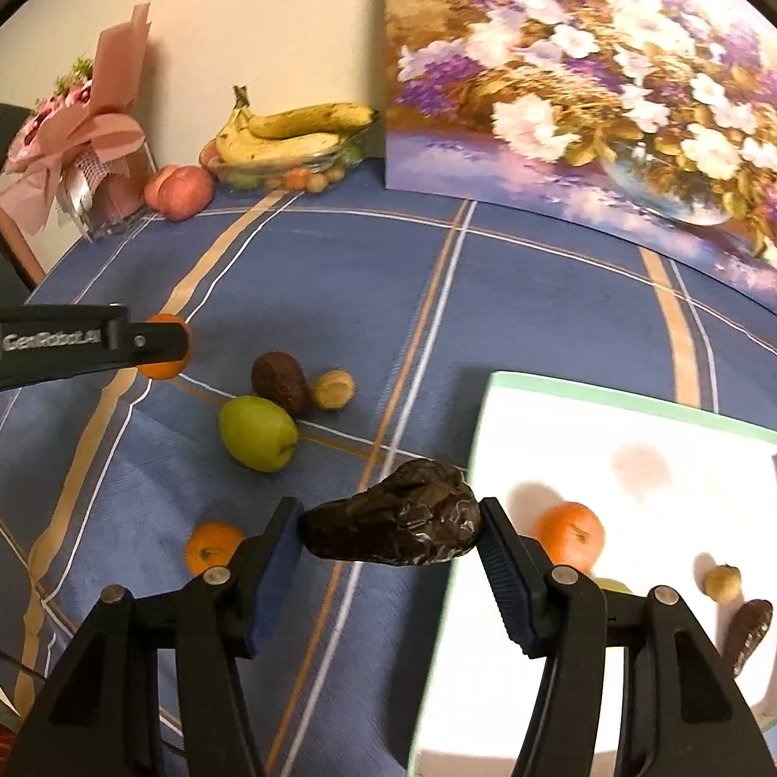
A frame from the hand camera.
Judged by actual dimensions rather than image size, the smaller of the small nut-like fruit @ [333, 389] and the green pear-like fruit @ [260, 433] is the small nut-like fruit.
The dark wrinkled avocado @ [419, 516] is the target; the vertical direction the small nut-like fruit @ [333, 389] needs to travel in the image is down.
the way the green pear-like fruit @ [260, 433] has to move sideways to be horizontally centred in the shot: right.
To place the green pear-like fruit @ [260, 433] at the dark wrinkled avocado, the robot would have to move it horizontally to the right in the image.
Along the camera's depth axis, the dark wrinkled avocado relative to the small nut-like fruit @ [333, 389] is closer.
